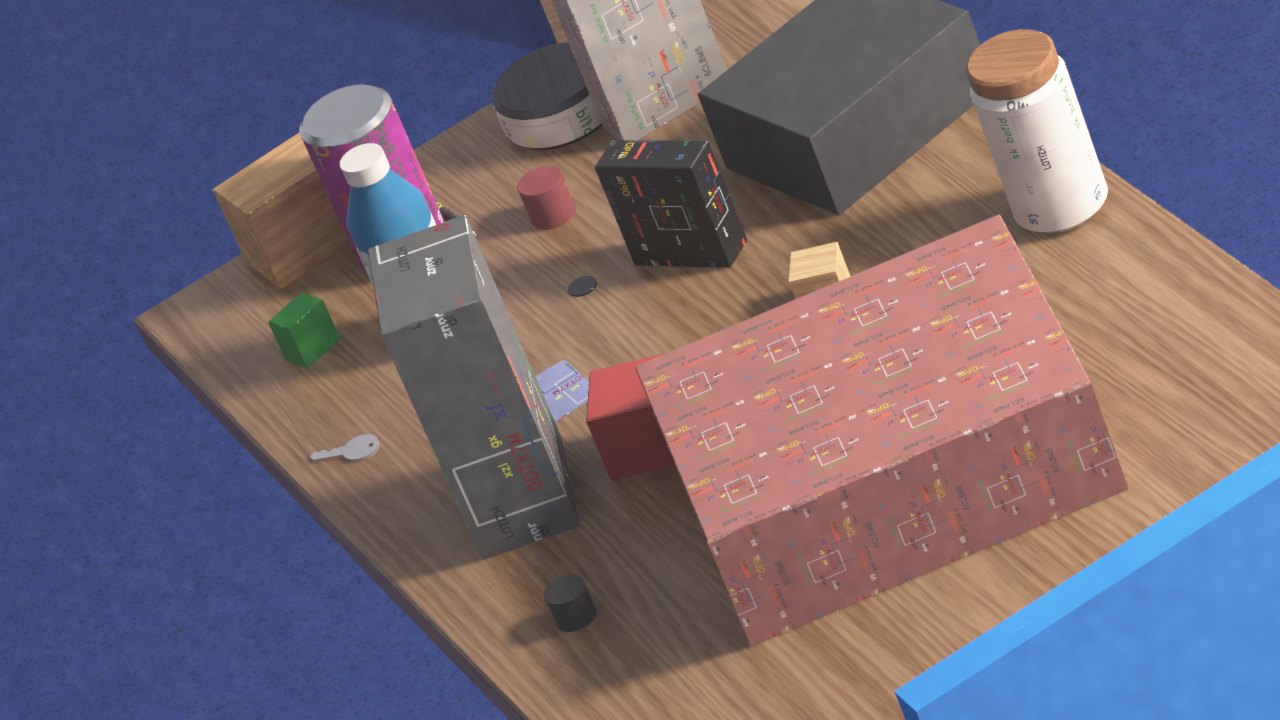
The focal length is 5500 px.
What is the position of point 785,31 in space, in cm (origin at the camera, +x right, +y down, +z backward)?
(9.9, -22.3, -372.6)

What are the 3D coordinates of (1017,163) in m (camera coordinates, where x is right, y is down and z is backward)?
(0.242, -0.126, -3.524)

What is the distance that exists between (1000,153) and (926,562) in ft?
1.08

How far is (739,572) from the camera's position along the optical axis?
330.2cm

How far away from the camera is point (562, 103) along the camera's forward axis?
3806 millimetres

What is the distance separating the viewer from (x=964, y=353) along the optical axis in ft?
10.98

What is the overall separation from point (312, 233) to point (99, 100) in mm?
2034

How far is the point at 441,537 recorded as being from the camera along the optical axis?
3.52m

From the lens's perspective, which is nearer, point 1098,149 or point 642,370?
point 642,370

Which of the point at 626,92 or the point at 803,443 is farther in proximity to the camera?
the point at 626,92

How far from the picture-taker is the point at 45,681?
16.506ft

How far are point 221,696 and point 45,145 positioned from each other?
1.01 meters

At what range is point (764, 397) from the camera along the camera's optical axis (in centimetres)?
337.7

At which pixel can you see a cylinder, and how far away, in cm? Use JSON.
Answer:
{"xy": [546, 197], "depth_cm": 373.7}

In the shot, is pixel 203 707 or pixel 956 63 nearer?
pixel 956 63

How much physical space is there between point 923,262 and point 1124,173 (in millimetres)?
1694

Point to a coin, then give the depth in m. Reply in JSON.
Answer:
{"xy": [582, 286], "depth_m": 3.684}

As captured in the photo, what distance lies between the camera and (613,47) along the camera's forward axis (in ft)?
12.34

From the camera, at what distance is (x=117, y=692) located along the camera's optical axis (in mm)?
4983
